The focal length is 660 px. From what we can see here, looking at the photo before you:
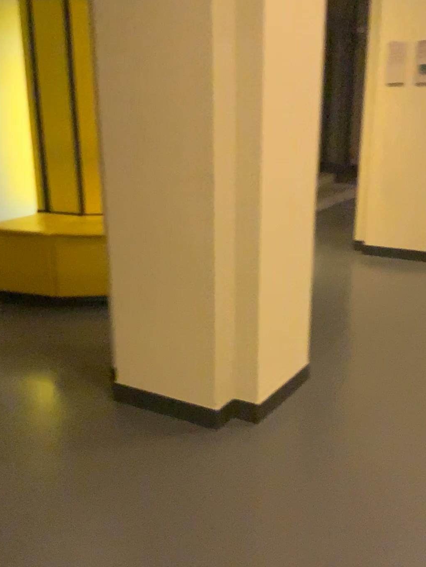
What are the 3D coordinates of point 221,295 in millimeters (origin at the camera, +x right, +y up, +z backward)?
(32, -48, -2630)

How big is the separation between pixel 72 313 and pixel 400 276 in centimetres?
237

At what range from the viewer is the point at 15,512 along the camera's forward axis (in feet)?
7.43

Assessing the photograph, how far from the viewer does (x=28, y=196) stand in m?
4.79

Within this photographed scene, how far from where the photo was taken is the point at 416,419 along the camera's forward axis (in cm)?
286

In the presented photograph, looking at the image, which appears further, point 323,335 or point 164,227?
point 323,335

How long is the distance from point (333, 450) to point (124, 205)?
1.32 metres

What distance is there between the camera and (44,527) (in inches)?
86.0

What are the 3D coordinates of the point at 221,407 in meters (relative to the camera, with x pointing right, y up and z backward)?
(0.03, -0.53, -2.82)

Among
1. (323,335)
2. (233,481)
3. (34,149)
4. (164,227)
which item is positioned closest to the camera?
(233,481)

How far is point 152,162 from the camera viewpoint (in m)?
2.64

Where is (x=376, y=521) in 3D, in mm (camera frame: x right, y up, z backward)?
(547, -800, -2182)

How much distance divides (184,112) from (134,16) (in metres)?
0.40

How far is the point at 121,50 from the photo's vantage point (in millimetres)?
2602

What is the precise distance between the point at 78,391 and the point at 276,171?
1.40 metres

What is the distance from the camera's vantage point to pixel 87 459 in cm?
258

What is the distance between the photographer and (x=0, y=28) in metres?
4.46

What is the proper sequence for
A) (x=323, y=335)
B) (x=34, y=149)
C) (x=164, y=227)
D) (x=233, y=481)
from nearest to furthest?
(x=233, y=481)
(x=164, y=227)
(x=323, y=335)
(x=34, y=149)

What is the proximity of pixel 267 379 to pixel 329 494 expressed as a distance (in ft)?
2.19

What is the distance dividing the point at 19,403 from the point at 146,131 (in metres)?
1.36

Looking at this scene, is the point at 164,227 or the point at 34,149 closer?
the point at 164,227

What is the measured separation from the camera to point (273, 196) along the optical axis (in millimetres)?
2626
